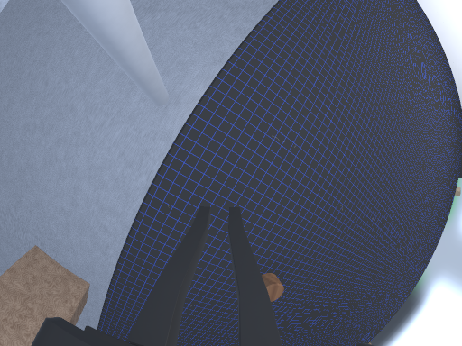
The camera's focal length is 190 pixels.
Along the tool axis, the spot at [210, 136] sits beyond the tool tip by 3.0 centimetres.
Before approaching the cylinder, the arm must first move 5.3 centimetres right and 8.9 centimetres down.
Distance from the claw tips to the spot at [279, 133] is estimated at 8.8 centimetres.
The gripper's remaining advance to be level with the spot at [274, 259] is 1.5 centimetres.
As shown by the wrist cam, the gripper reaches the spot at [210, 136] in aim by moving up.
Lining the jaws up with the spot at [274, 259] requires a translation of 5.7 centimetres right and 7.7 centimetres down.
